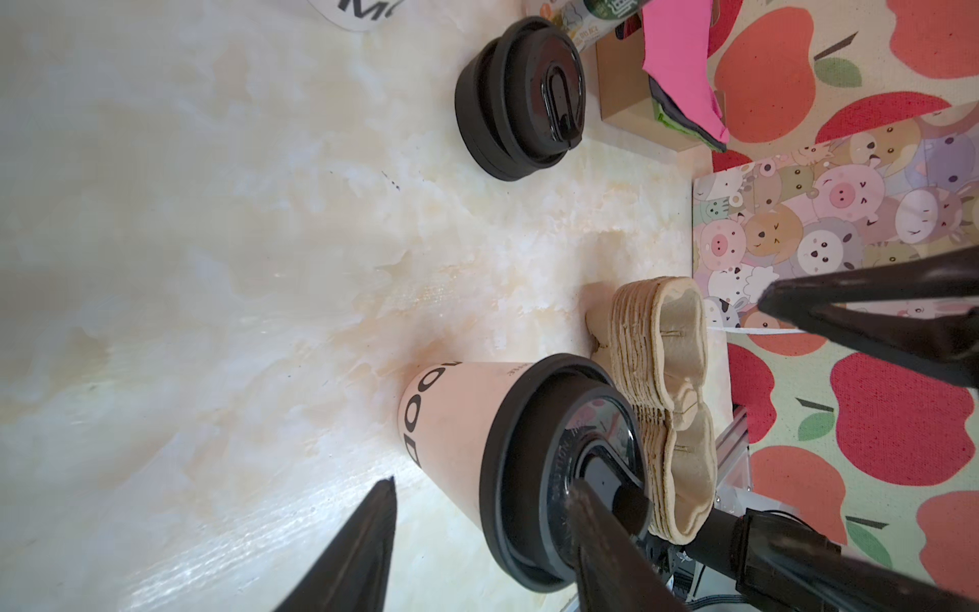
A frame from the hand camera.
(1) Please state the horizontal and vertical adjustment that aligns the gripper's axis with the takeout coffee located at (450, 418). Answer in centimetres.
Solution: 1.3 centimeters left / 3.3 centimeters down.
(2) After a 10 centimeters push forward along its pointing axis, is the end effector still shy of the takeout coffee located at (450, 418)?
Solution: No.
